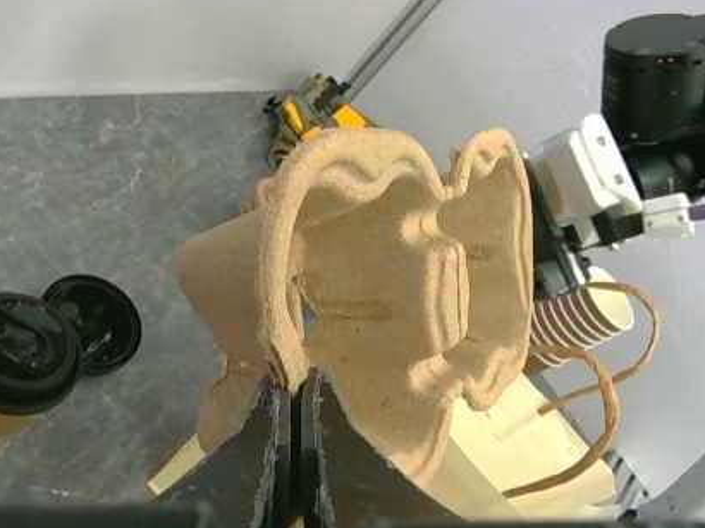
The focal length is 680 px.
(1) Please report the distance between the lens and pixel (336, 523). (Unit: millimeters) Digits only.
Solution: 68
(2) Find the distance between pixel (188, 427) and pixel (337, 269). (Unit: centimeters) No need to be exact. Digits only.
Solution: 44
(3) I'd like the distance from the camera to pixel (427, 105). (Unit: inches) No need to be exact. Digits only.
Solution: 44
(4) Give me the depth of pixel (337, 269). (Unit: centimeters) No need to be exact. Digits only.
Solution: 21
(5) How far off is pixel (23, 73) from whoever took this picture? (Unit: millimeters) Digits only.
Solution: 678
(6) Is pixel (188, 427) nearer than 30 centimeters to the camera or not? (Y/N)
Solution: N
